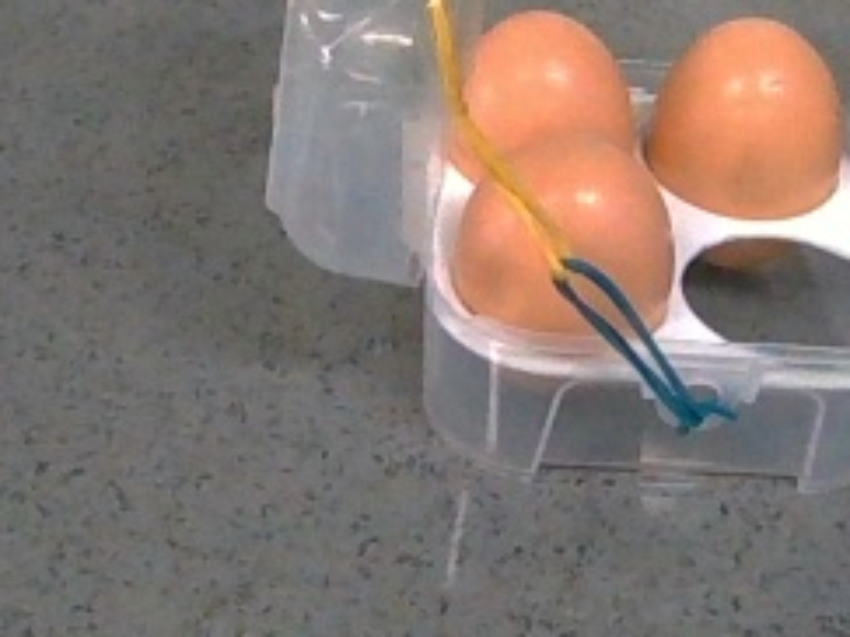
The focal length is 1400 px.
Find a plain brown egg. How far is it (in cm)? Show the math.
Position in the image: (750, 117)
Opposite edges: (732, 215), (770, 23)
Apparent size = √((770 - 732)² + (215 - 23)²) = 196 px
Physical size ≈ 4.4 cm
Distance = focal length × physical size / apparent size = 1400 × 4.4 / 196 = 31.4 cm
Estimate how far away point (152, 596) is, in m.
0.248
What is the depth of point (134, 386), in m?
0.294
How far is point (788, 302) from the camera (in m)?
0.305
